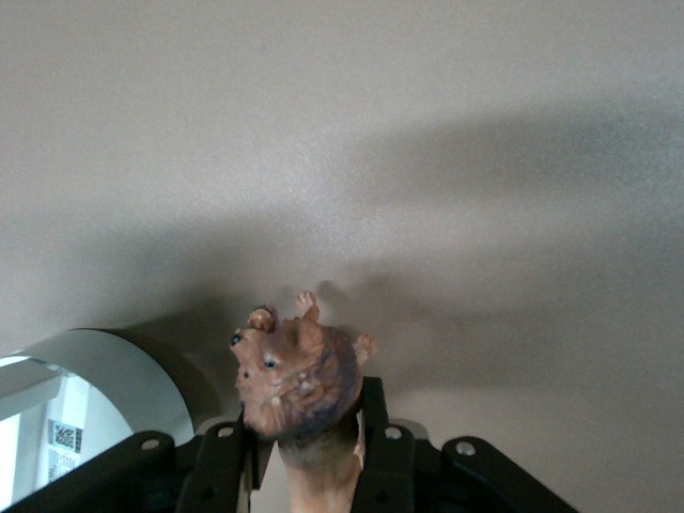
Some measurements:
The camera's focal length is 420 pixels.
distance from the surface at <651, 461> to the orange-brown lion statue at <298, 375>: 17.2 centimeters
the surface at <331, 22> depth from viewpoint: 17.5 centimeters
more distant: the orange-brown lion statue at <298, 375> or the surface at <169, 355>: the surface at <169, 355>
the surface at <35, 169> to the surface at <146, 345> dist: 10.9 centimeters
measured depth of the surface at <146, 345>: 22.0 centimeters
